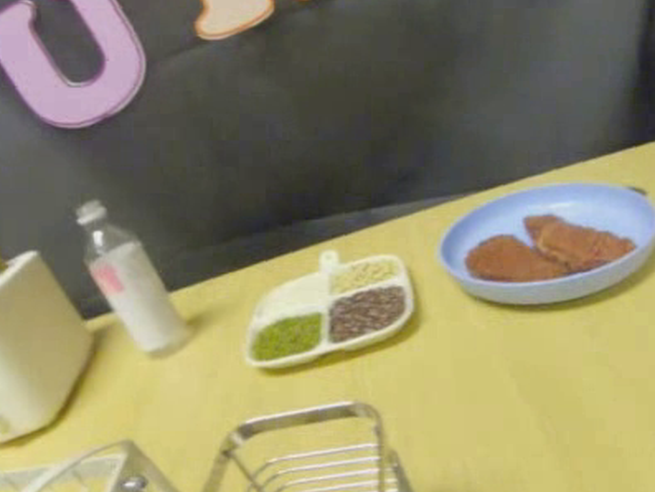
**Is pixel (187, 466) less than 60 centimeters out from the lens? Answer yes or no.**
Yes

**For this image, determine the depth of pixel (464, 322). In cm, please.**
Close to 42.5 centimeters.

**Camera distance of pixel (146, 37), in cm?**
Maybe 77.3 centimeters.

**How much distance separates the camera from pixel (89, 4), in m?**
Close to 0.750 meters.

